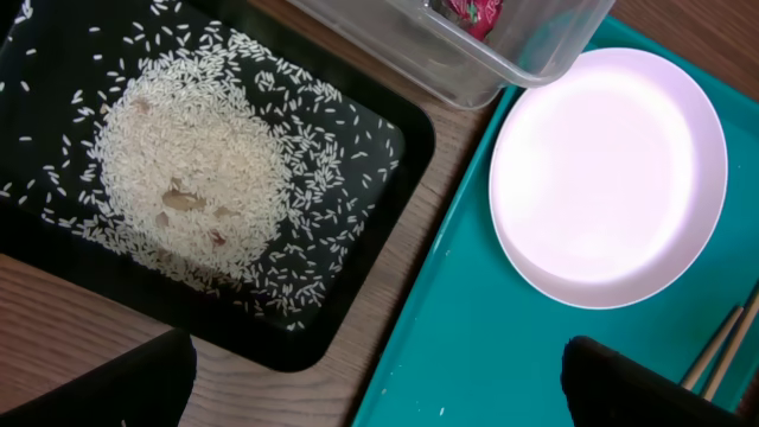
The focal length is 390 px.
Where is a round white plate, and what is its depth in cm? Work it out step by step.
Pixel: (610, 165)
Edge pixels: (504, 249), (714, 111)
Apparent span = sqrt((714 - 504)^2 + (249 - 111)^2) = 251 px
Real span ≈ 18.6 cm
Distance from the camera = focal length * real span / apparent span = 390 * 18.6 / 251 = 28.9 cm
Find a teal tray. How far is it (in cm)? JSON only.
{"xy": [470, 367], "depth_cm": 30.1}
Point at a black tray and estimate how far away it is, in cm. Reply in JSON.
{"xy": [59, 71], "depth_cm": 23.7}
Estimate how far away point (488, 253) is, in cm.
29.1
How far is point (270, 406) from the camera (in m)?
0.286
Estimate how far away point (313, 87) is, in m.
0.259
